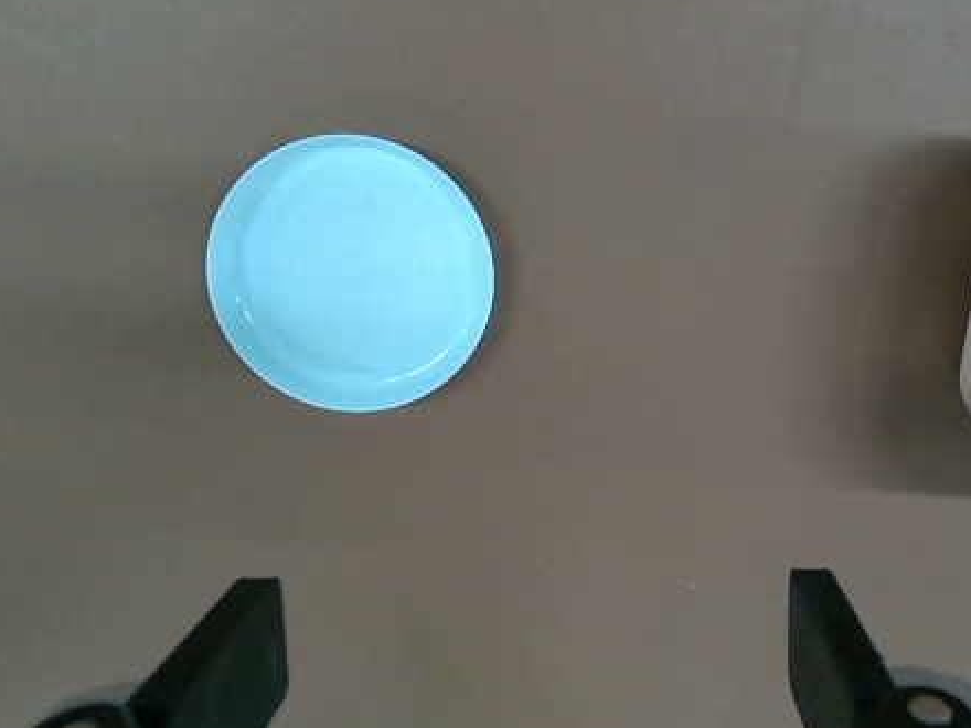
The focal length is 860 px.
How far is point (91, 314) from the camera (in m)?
0.572
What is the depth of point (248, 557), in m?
0.614
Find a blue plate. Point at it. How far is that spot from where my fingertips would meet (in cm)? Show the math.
Where the fingertips would meet: at (542, 590), depth: about 16.4 cm
Blue plate: at (351, 272), depth: about 56.8 cm
Ahead = object depth - fingertip depth = 56.8 - 16.4 = 40.4 cm
Right of the fingertips: about -15.2 cm
Down from the fingertips: about -5.9 cm
Total distance = sqrt(ahead^2 + right^2 + down^2) = sqrt(40.4^2 + (-15.2)^2 + (-5.9)^2) = 43.6 cm
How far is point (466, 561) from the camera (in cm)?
62.0
